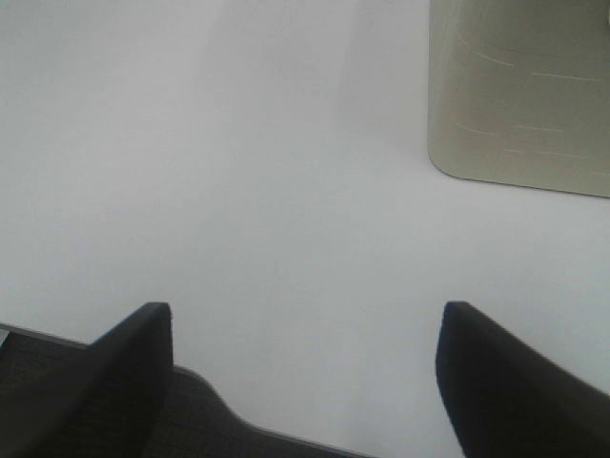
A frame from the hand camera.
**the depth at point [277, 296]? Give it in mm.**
357

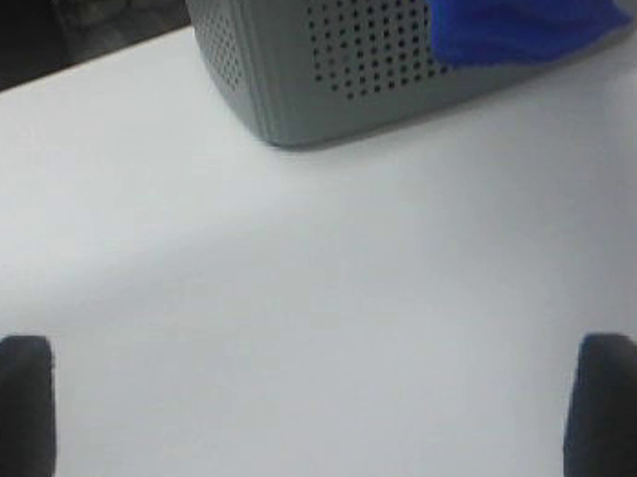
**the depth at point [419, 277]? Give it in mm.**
545

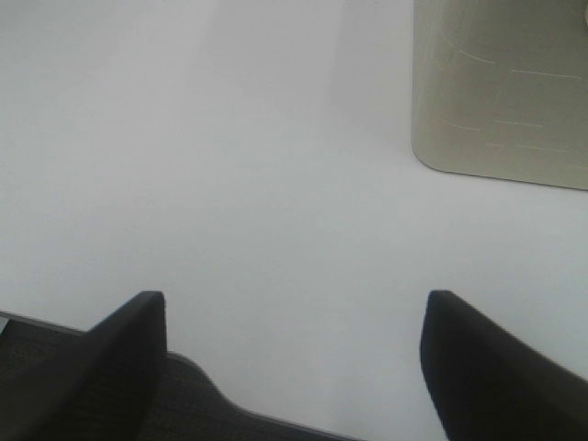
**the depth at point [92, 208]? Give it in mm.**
395

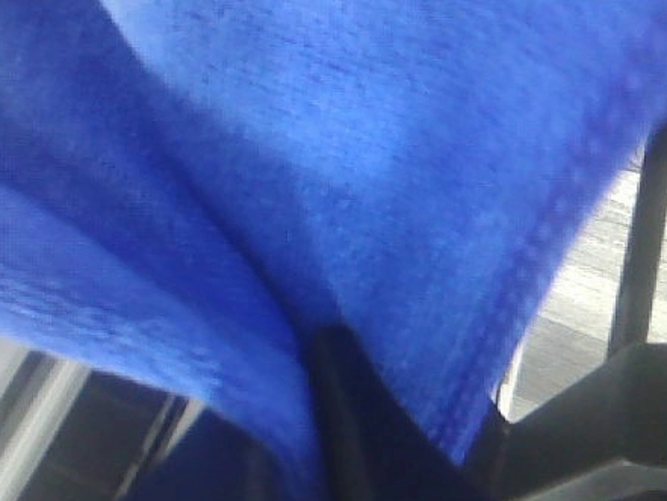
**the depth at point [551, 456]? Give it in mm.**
195

